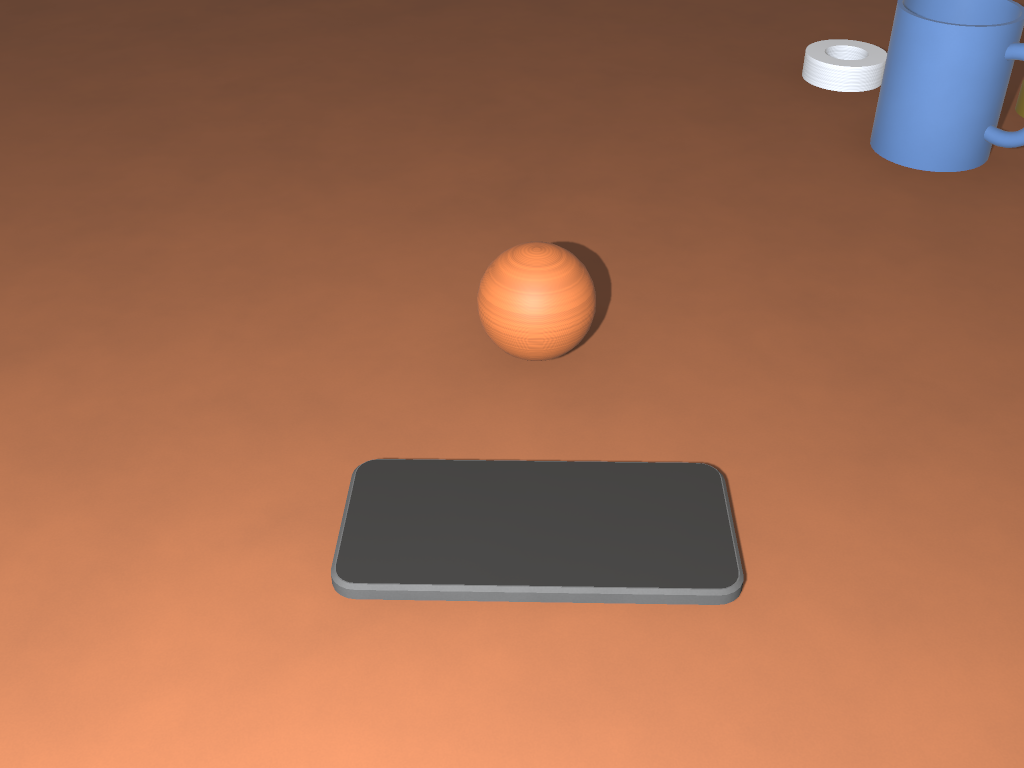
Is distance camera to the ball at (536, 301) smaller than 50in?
Yes
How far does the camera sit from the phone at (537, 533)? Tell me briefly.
Estimated at 16.7in.
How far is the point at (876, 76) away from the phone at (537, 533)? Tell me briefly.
Just about 21.4in.
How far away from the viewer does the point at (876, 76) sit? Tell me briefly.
It's roughly 31.9in from the lens.
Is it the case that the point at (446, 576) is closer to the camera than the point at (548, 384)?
Yes
